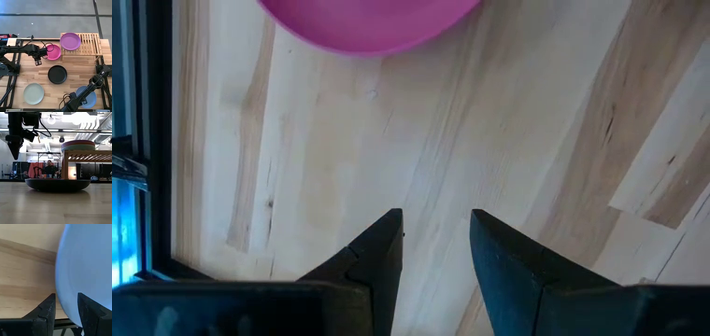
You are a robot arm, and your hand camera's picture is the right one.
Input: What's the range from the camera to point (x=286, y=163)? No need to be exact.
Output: 26 centimeters
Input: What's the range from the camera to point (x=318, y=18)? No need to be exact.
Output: 20 centimeters
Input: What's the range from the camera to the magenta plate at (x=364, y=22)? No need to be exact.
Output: 20 centimeters
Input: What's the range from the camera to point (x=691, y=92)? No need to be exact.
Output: 18 centimeters
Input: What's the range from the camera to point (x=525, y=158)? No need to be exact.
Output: 21 centimeters
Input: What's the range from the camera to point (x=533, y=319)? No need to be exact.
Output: 6 centimeters
